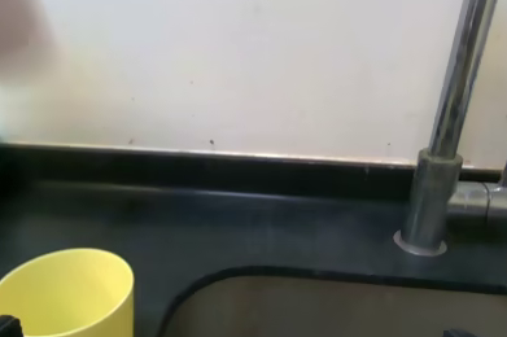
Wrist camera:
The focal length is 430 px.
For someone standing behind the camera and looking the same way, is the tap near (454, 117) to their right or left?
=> right
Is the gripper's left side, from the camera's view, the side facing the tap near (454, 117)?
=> no
